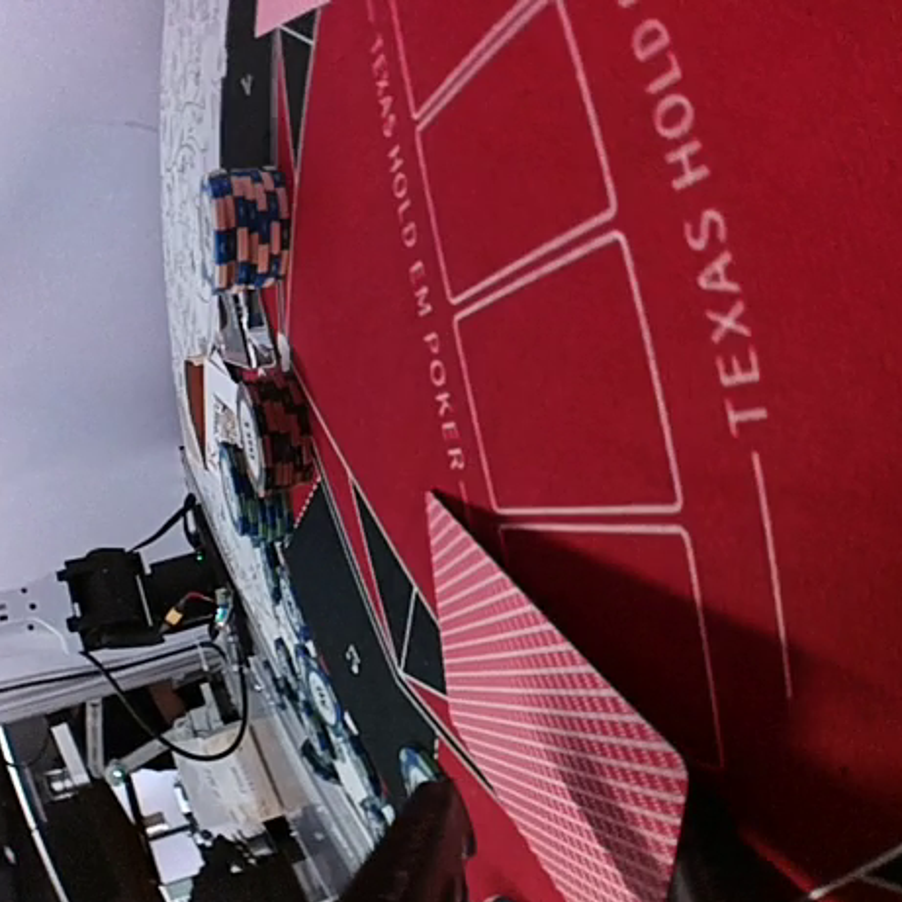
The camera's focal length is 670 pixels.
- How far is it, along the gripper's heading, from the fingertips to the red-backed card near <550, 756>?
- Approx. 0.013m.
